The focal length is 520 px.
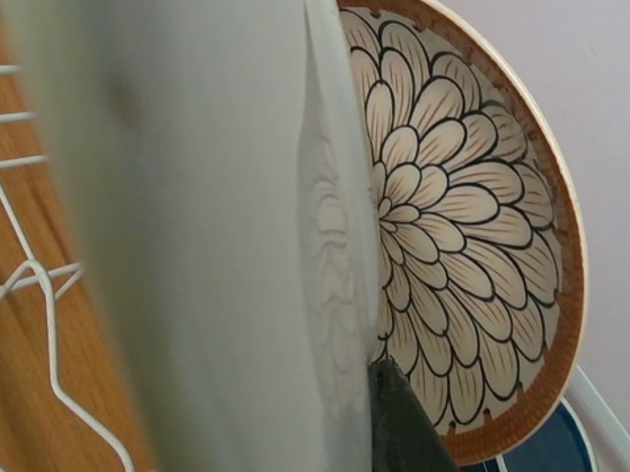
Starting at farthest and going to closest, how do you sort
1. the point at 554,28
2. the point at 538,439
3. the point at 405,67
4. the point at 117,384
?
the point at 554,28, the point at 117,384, the point at 538,439, the point at 405,67

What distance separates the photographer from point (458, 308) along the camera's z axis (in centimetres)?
21.4

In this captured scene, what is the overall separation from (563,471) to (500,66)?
0.599 ft

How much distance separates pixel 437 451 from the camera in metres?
0.062

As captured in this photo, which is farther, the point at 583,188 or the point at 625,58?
the point at 583,188

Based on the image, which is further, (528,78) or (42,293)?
(528,78)

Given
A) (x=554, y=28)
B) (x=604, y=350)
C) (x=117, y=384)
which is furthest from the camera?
(x=604, y=350)

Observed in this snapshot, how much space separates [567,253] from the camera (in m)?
0.152

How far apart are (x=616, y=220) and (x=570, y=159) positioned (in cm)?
4.5

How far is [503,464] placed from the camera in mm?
207

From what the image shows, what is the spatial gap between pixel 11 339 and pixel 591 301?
1.063 feet

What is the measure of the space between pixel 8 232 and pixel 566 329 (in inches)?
9.88

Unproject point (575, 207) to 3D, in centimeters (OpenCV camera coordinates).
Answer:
(7.3, -0.8, 14.1)

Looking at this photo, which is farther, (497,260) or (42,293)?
(42,293)

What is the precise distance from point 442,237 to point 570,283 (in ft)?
0.207

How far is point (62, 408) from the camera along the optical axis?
0.773 ft

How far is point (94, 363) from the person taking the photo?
25.1cm

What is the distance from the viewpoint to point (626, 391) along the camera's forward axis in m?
0.323

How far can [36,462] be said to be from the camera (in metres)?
0.222

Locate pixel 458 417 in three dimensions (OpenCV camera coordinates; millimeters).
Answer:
(59, 74, 211)

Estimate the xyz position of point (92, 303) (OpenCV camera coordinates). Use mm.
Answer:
(-107, 32, 253)

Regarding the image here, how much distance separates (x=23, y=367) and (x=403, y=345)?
17.1 cm

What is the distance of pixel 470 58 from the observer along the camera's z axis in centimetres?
15.8
